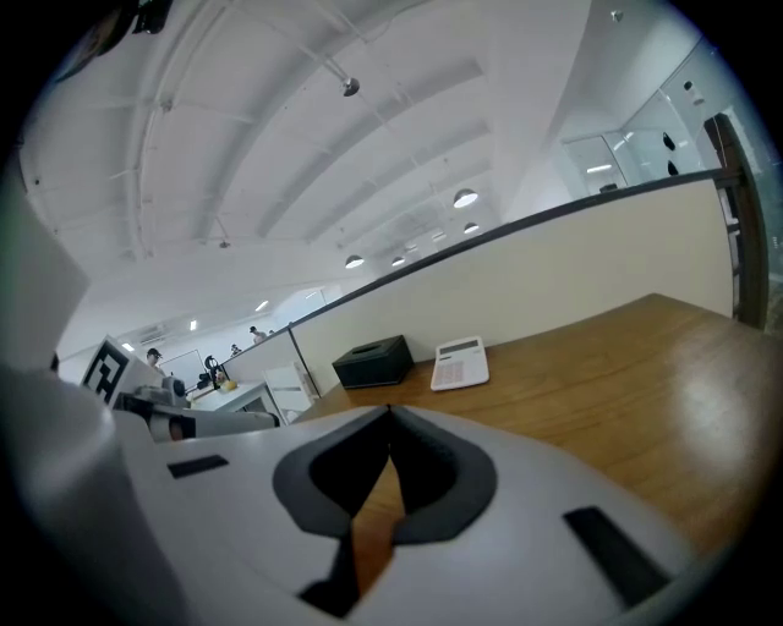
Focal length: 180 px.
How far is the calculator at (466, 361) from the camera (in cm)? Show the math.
Real size ≈ 11.4 cm
Endpoints: (435, 366), (486, 359)
Apparent size = √((486 - 435)² + (366 - 359)²) = 51 px
Distance from the camera = focal length · real size / apparent size = 180 · 11.4 / 51 = 40.2 cm
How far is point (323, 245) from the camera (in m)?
4.934
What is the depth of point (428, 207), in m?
4.294
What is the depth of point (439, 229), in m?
4.763
